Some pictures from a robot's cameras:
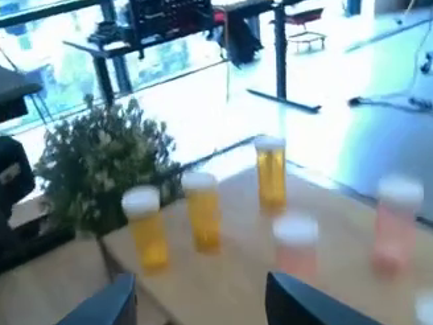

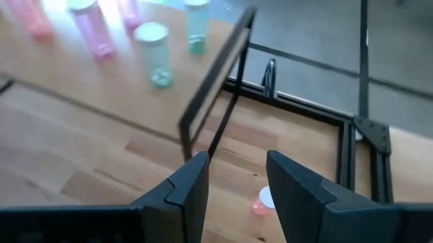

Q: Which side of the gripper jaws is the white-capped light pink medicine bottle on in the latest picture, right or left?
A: left
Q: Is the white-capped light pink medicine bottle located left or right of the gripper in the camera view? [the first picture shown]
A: right
